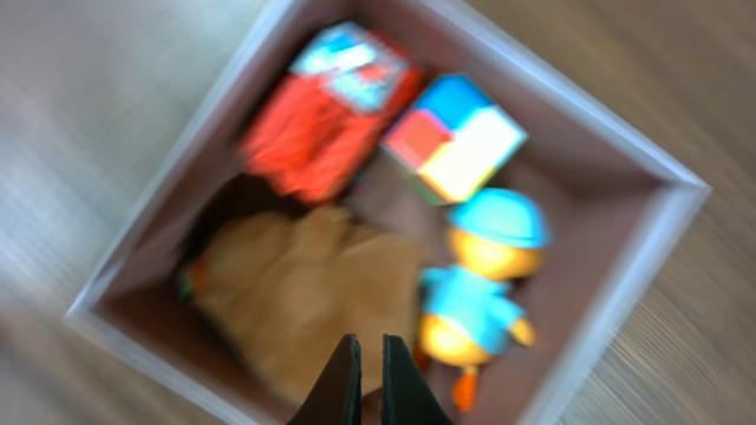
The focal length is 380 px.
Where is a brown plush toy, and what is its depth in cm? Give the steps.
Location: (305, 281)
Edge pixels: (209, 317), (416, 294)
Apparent size = √((416 - 209)² + (317 - 294)²) = 208 px
True size ≈ 11.7 cm
Depth = focal length · true size / apparent size = 380 · 11.7 / 208 = 21.4 cm
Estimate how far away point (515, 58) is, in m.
0.168
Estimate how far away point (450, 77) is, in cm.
19.5
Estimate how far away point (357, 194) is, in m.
0.243
